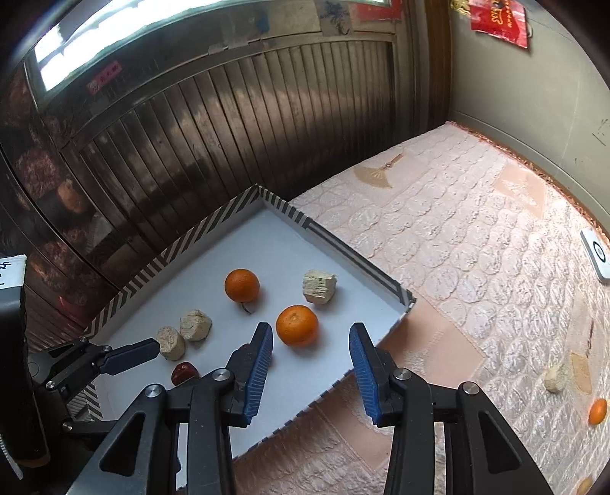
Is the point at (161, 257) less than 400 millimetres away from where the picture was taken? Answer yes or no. Yes
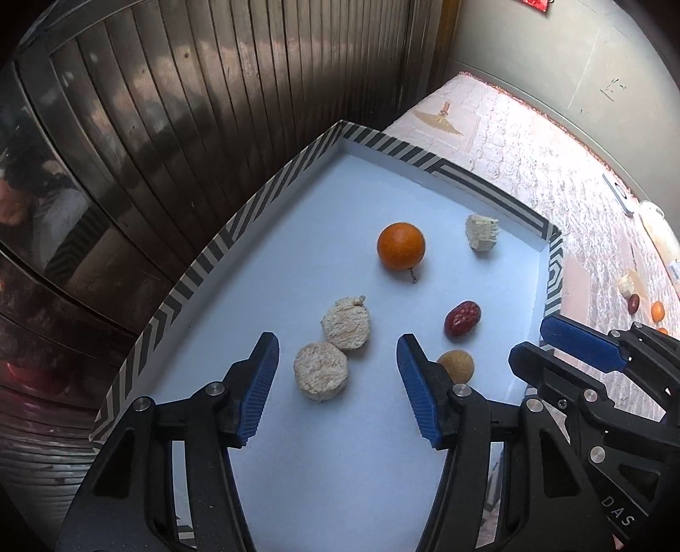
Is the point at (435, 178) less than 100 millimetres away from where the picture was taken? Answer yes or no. No
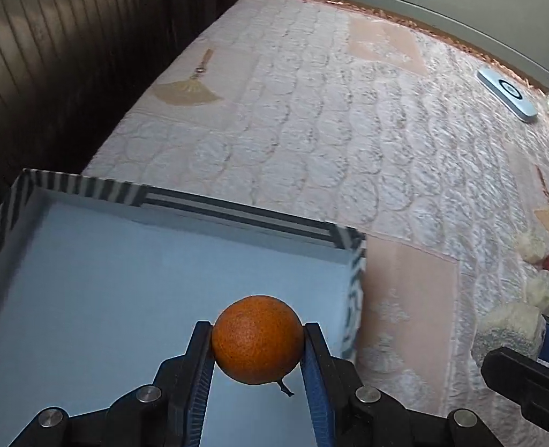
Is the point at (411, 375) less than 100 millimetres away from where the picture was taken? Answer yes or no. No
